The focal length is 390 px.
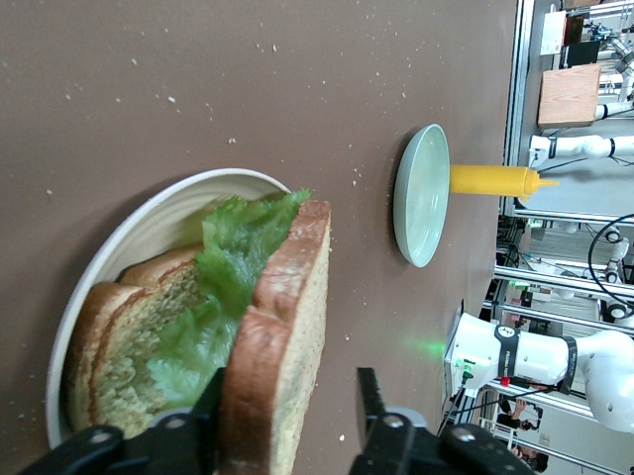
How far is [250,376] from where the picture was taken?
122 millimetres

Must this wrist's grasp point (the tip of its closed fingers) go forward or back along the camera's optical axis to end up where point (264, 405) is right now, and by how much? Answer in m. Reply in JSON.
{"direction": "back", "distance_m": 0.043}

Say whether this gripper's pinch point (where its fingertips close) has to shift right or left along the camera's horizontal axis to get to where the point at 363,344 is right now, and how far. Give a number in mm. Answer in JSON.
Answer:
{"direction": "right", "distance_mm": 62}

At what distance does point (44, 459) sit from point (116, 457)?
16mm

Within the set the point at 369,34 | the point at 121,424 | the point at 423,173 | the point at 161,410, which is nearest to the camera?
the point at 121,424

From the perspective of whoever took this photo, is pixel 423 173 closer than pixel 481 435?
No

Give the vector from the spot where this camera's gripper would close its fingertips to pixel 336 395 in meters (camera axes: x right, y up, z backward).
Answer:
(0.028, -0.107, -0.257)

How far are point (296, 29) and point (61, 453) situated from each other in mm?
285

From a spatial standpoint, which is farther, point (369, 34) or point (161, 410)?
point (369, 34)

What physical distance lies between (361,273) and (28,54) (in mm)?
347

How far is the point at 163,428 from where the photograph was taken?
0.111 metres

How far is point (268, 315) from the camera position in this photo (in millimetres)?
137

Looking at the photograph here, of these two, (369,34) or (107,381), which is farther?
(369,34)

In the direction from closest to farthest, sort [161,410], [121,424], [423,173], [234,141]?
[121,424]
[161,410]
[234,141]
[423,173]

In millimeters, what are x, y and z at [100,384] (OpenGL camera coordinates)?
(-95, -61, -164)

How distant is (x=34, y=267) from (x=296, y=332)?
113mm

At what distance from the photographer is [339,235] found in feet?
1.245

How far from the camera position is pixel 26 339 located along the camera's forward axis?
0.158 meters

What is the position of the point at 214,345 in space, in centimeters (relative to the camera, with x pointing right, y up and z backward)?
(-5.6, -5.5, -20.3)

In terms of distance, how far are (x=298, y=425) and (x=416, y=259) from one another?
1.332ft

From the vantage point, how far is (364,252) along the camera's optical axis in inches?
17.10

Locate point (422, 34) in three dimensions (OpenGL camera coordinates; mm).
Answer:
(136, 276, -506)

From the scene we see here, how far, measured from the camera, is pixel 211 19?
0.216 meters

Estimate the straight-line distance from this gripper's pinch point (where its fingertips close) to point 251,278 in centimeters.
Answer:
6.1

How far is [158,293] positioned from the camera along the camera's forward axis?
184 millimetres

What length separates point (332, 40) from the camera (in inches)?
12.75

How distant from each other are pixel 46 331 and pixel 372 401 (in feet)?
0.464
